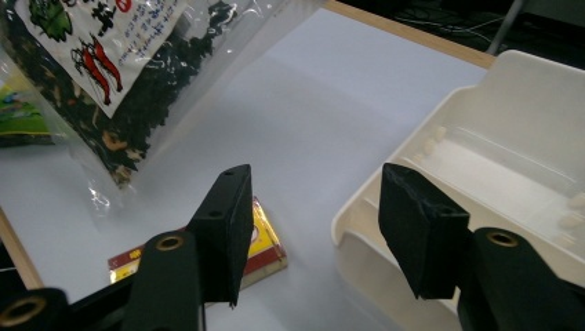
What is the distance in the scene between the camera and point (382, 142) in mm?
317

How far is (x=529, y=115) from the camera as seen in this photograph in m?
0.27

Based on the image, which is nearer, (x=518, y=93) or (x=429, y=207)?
(x=429, y=207)

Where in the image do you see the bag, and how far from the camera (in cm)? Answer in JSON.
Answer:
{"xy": [104, 62], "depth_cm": 20.5}

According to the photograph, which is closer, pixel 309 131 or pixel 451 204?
pixel 451 204

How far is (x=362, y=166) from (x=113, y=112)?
219 millimetres

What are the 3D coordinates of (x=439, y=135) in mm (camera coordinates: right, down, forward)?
(149, -30, 302)

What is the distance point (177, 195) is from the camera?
28.3 cm

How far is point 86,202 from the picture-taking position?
0.28 metres

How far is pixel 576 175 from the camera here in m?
0.27

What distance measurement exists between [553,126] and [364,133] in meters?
0.17

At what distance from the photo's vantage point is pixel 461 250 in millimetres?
71

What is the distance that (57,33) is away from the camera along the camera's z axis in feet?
0.69

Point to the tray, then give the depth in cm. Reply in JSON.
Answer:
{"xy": [524, 104], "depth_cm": 26.8}

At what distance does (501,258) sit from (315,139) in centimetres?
26.7

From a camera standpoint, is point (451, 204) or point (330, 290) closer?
point (451, 204)

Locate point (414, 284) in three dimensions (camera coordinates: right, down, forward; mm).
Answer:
(32, 31, 77)

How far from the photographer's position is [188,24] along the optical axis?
18.6 centimetres

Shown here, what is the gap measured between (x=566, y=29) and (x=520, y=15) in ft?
0.75
